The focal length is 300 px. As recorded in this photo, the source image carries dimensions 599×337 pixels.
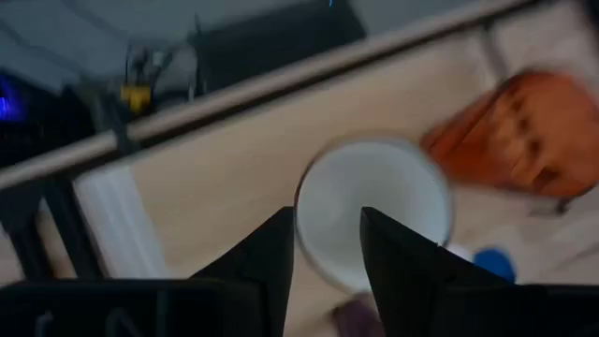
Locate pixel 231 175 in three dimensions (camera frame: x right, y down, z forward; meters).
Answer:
(-0.065, 0.004, 0.280)

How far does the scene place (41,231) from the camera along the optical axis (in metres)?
0.39

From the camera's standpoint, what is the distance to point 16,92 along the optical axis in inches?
30.60

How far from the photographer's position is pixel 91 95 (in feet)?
3.70

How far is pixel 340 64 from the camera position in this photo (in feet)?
1.45

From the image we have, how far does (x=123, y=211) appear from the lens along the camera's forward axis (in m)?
0.27

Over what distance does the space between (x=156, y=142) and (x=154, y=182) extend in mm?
157

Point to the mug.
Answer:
(374, 173)

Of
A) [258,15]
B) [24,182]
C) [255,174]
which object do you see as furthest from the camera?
[258,15]

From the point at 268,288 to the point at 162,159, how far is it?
0.25 m

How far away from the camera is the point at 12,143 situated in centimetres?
71.9

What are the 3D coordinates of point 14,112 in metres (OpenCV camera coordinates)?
(-0.722, -0.147, 0.754)

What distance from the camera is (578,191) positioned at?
19.1 centimetres

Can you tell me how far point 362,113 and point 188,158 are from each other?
171 millimetres

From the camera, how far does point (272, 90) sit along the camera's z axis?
1.407 ft

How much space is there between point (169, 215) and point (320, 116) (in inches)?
6.57

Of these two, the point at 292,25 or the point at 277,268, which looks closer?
the point at 277,268

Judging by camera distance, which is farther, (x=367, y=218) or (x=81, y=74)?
(x=81, y=74)
